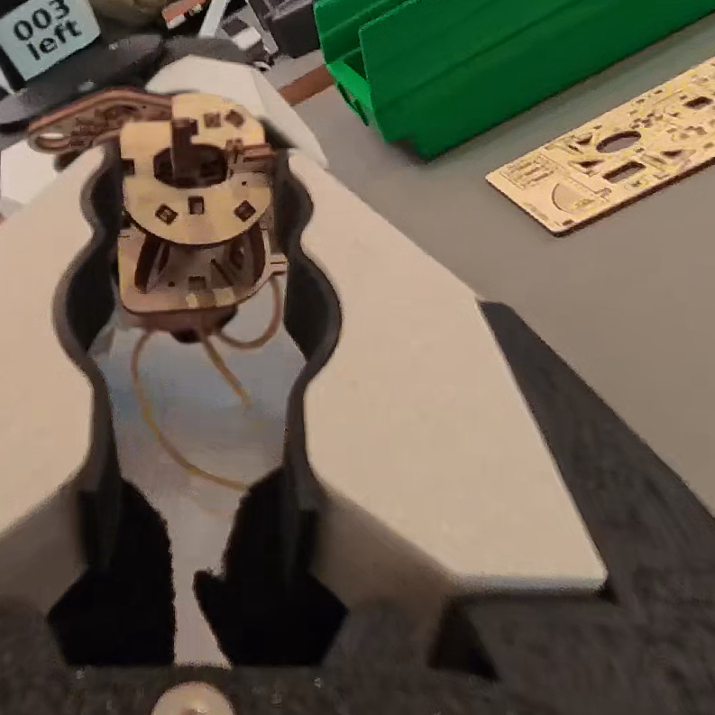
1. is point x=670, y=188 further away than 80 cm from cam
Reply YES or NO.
NO.
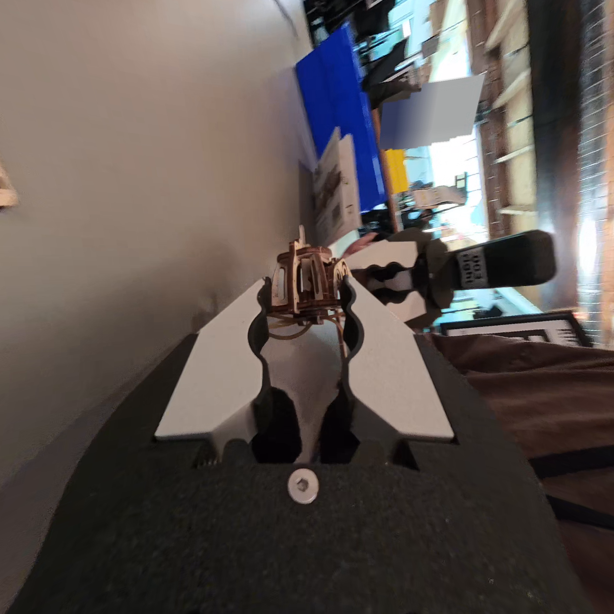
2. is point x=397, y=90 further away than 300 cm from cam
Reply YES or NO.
NO.
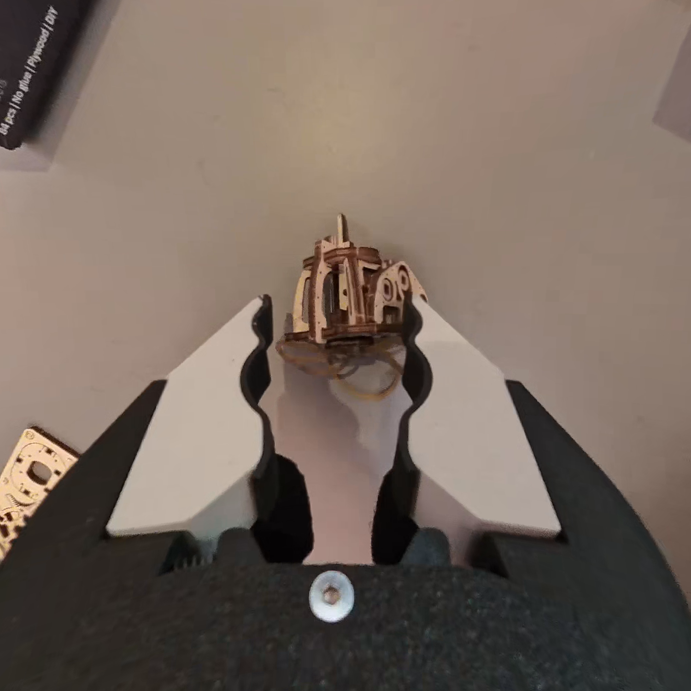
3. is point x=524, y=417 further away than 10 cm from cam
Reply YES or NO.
NO.
